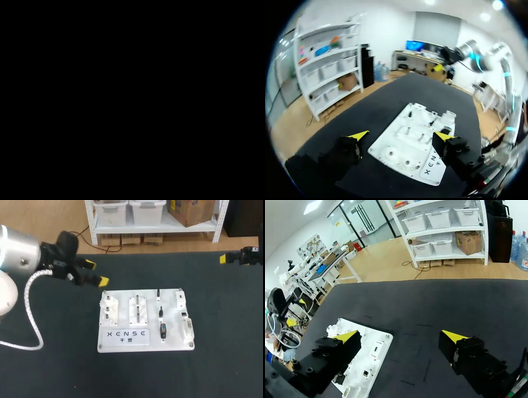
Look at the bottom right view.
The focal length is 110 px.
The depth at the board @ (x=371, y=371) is 0.25 metres.
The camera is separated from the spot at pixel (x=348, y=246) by 3.34 metres.
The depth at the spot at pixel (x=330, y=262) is 1.64 metres.
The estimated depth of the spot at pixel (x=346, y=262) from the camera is 1.75 metres.
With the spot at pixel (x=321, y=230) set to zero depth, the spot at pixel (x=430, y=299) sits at -2.39 metres.
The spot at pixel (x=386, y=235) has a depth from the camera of 3.05 metres.
